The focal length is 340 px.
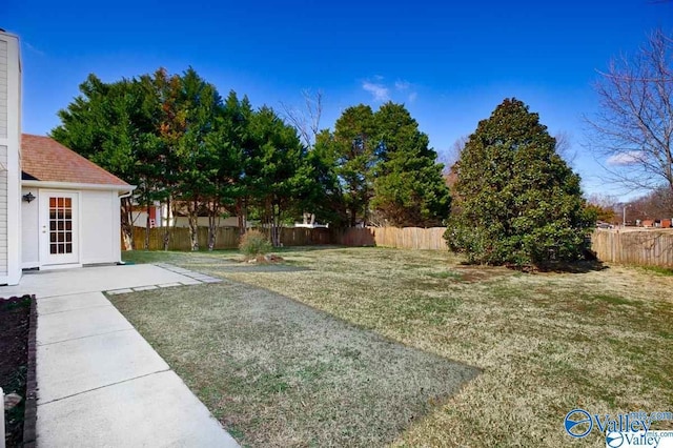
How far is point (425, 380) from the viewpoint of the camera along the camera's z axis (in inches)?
104

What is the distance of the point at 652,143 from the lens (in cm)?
910

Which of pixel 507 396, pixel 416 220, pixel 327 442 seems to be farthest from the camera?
pixel 416 220

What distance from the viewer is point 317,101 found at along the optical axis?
79.8 ft

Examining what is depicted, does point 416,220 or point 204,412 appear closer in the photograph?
point 204,412

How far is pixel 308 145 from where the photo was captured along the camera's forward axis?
22.0 m

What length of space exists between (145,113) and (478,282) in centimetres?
1487

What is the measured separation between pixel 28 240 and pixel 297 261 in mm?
6946

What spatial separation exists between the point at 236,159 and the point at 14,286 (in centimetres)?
1045

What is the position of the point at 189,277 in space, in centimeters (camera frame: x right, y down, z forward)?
(-307, 111, 702)

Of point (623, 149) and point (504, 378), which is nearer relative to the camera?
point (504, 378)

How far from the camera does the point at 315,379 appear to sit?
264cm

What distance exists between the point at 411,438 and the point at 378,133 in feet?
67.3

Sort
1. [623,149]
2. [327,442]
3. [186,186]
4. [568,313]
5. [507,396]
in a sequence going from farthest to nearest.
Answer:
[186,186]
[623,149]
[568,313]
[507,396]
[327,442]

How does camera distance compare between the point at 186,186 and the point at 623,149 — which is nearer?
the point at 623,149

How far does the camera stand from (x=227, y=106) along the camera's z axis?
16.9 meters

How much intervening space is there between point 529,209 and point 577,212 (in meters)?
1.29

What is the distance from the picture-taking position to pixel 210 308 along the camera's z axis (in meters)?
4.62

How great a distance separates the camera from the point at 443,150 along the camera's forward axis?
28.9 meters

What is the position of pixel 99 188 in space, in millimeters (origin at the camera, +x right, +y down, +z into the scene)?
(-6279, -933, 8875)

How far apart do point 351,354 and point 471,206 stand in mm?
8849

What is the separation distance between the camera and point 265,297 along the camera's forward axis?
17.6 ft

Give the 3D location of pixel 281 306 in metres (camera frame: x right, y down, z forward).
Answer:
(-0.79, 1.18, 4.81)
